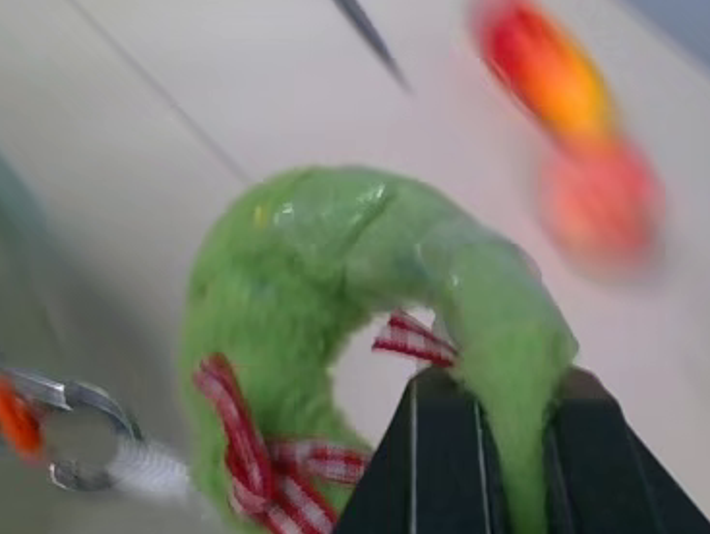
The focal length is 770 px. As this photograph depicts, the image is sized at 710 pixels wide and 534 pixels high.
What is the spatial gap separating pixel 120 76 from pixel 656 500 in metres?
0.386

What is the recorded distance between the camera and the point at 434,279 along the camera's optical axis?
10.2 cm

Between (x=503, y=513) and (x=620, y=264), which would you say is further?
(x=620, y=264)

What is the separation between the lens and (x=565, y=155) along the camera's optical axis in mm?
444

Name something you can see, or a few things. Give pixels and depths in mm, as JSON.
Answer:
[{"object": "green plush keychain", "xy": [360, 287], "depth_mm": 117}]

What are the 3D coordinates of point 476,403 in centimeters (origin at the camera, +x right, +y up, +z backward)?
(1.2, -1.4, -7.5)

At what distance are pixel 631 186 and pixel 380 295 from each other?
0.352 m

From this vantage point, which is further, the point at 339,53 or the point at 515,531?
the point at 339,53

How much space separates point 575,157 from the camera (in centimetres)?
44.4

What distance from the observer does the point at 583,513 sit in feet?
0.201

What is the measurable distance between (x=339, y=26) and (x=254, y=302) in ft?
1.298

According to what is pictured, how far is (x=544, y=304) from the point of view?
0.086m

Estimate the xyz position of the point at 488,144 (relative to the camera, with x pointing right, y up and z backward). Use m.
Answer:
(0.076, 0.069, -0.435)

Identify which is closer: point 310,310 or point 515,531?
point 515,531

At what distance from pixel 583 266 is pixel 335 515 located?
311 millimetres

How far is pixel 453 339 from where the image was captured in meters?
0.093

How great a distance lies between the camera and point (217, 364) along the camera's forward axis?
11.8cm

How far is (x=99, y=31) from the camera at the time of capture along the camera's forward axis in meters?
0.421
